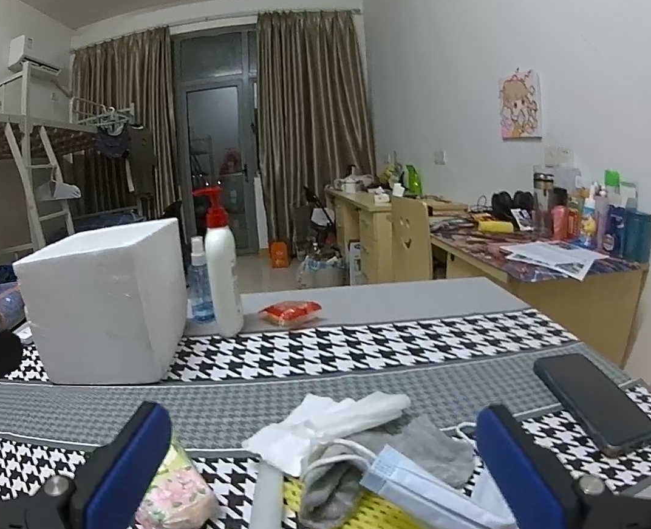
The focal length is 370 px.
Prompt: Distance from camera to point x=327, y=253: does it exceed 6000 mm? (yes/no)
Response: No

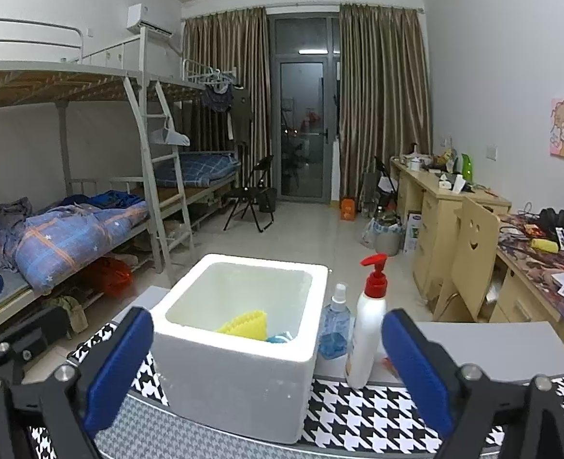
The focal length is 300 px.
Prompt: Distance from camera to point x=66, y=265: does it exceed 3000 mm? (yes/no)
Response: No

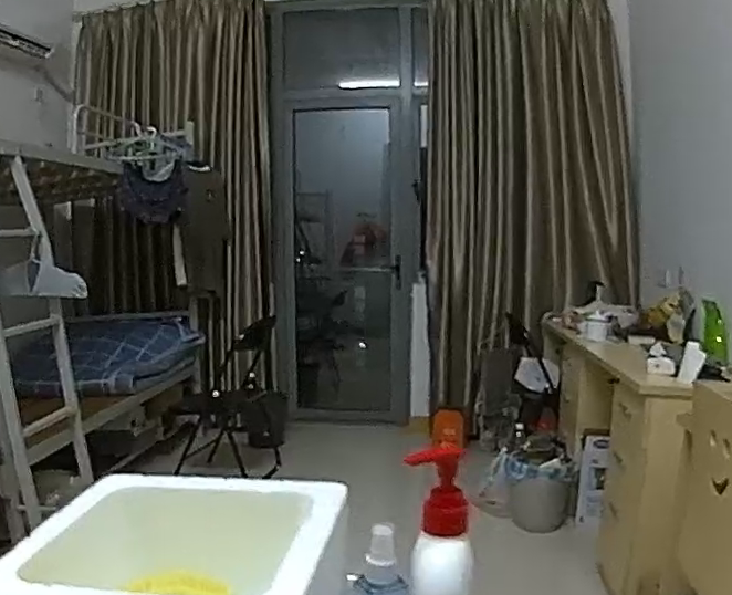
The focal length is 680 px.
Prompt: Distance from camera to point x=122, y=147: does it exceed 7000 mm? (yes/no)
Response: No

